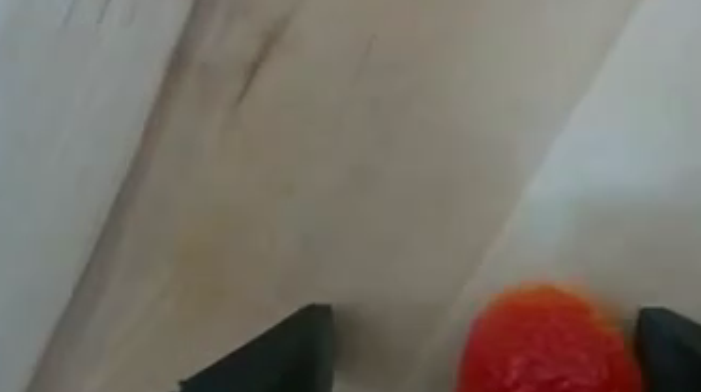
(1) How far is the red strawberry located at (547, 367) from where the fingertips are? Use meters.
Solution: 0.017 meters.
